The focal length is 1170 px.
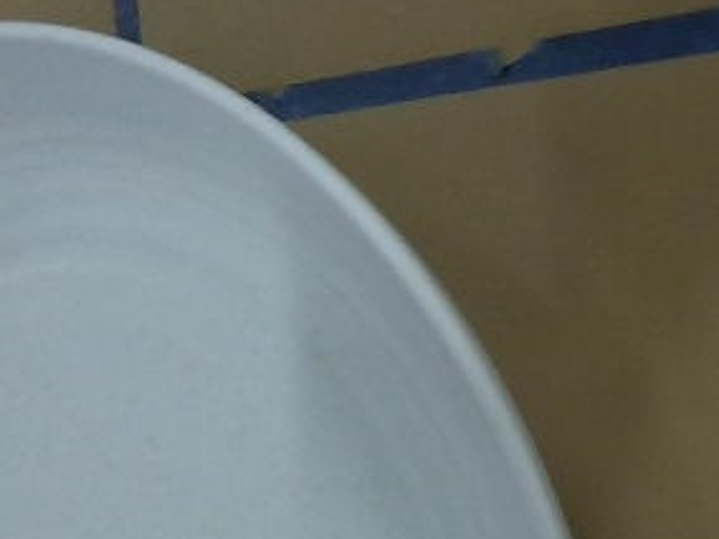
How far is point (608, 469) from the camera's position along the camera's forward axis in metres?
0.272

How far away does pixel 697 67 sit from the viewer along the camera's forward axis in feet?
0.829

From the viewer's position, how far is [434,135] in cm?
29.4

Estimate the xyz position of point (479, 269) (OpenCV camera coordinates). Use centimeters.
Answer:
(3.0, 0.0, 28.9)

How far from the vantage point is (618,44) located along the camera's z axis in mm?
263

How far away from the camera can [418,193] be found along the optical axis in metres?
0.298

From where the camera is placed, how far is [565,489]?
10.95 inches

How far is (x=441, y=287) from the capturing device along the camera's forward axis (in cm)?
29.5

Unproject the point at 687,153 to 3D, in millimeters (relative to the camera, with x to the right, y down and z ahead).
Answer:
(73, -26, 255)

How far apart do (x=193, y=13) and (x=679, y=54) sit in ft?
0.488

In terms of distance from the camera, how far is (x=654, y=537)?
266 millimetres

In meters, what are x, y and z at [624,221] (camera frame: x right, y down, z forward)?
(0.061, -0.011, 0.266)

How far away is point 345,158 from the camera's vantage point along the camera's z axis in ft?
1.020
